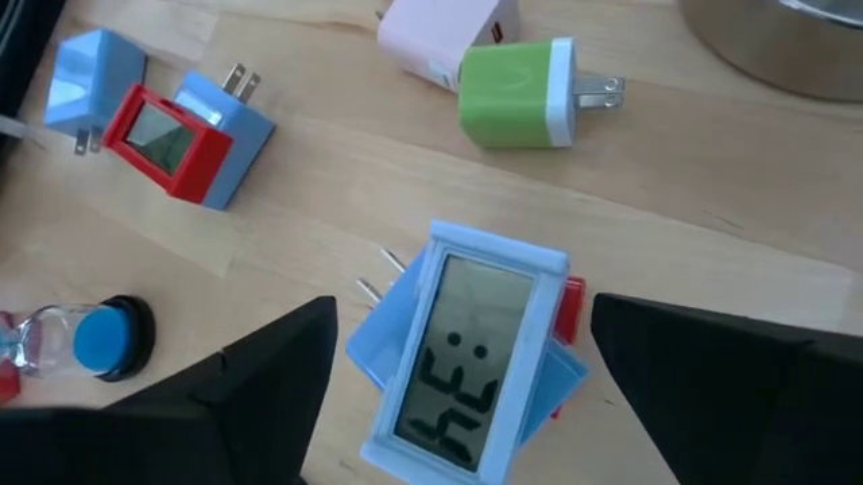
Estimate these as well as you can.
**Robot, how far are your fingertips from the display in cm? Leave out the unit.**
1.0

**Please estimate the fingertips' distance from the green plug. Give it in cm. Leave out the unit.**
8.2

